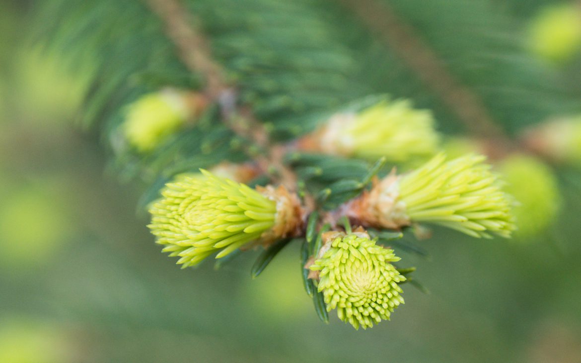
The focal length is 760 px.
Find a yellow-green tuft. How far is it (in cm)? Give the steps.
Pixel: (208, 216)
Edges: (148, 226), (276, 209)
Size in pixels = √((276 − 148)² + (226 − 209)²) = 129 px
Physical size ≈ 2.2 cm
Distance = focal length × physical size ÷ size in pixels = 760 × 2.2 ÷ 129 = 13.0 cm
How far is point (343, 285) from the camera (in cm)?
12.2
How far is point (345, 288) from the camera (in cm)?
12.2
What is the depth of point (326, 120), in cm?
16.2
